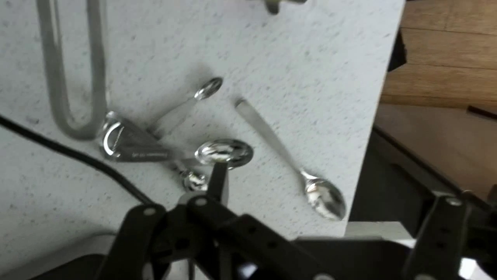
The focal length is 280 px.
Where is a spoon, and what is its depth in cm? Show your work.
Location: (173, 119)
Edge pixels: (152, 134), (222, 79)
Size in the image = √((222 - 152)² + (134 - 79)²) = 89 px
Physical size ≈ 8.3 cm
Distance from the camera = focal length × physical size / size in the image = 280 × 8.3 / 89 = 26.1 cm
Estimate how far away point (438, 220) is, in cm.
9.6
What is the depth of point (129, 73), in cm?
24.3
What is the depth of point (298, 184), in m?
0.305
